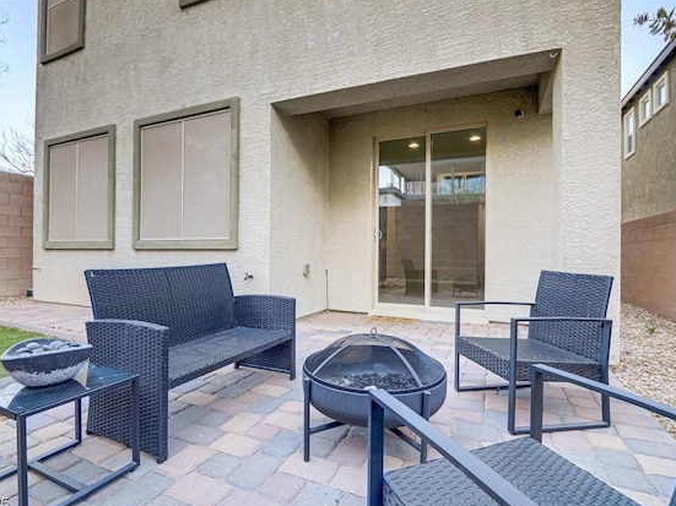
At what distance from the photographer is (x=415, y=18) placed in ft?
13.7

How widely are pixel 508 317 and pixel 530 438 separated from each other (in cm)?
397

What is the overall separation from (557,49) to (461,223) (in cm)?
243

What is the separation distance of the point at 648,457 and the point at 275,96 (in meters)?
4.84

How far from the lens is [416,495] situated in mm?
1134

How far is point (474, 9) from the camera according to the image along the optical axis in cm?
394

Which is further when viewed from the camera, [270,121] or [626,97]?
[626,97]

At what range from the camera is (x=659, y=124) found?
28.7 ft

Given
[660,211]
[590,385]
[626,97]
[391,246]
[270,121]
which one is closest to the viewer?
[590,385]

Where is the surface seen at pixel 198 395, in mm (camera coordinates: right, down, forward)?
(-1037, 1055, 2765)

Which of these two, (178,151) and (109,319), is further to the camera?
(178,151)

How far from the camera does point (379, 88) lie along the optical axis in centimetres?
447

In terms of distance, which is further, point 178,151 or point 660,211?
point 660,211

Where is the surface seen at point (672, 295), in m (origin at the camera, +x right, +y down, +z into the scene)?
(4.86, 0.63, 5.54)

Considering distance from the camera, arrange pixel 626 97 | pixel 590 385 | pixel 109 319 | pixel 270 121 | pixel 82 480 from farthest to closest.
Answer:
pixel 626 97
pixel 270 121
pixel 109 319
pixel 82 480
pixel 590 385

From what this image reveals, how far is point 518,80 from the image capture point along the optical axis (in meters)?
4.80

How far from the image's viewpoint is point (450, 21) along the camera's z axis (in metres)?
4.02

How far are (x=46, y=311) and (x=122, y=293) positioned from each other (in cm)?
481

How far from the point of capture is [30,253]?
7.61 meters

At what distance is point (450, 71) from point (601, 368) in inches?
126

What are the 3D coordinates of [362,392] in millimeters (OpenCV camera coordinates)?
(118, 676, 1814)

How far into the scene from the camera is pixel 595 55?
3.50 meters

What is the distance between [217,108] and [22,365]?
14.4ft
